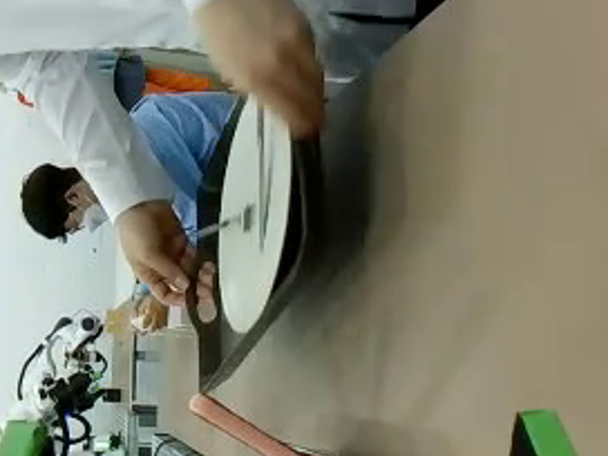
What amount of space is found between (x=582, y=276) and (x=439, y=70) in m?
0.25

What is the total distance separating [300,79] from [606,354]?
0.33 metres

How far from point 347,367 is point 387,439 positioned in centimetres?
10.8

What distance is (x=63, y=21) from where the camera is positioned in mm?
774

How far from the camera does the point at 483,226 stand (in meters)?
0.54

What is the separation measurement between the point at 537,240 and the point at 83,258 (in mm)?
3895

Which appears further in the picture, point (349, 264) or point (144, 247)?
point (144, 247)

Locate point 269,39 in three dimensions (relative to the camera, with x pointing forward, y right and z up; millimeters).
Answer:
(602, -26, 142)

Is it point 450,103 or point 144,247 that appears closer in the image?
point 450,103

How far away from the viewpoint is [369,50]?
839mm

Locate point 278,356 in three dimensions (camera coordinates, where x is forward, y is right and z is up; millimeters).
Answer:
(951, -30, -152)

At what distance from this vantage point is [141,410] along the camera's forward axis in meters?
4.37

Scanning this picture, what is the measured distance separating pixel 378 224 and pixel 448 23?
0.19 m

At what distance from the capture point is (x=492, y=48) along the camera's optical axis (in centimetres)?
54.2

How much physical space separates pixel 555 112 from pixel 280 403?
0.56 m

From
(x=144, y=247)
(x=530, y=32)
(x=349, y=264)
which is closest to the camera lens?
(x=530, y=32)

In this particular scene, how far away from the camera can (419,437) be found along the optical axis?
59.2 centimetres

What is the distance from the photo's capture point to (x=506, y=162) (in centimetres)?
51.6

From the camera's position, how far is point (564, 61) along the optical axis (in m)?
0.46

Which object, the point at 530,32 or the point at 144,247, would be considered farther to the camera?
the point at 144,247

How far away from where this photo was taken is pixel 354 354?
72.4 centimetres

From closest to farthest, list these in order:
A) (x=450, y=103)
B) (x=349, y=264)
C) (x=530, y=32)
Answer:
(x=530, y=32) < (x=450, y=103) < (x=349, y=264)

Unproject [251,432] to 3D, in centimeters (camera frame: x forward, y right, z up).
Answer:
(64.5, -4.2, -16.6)
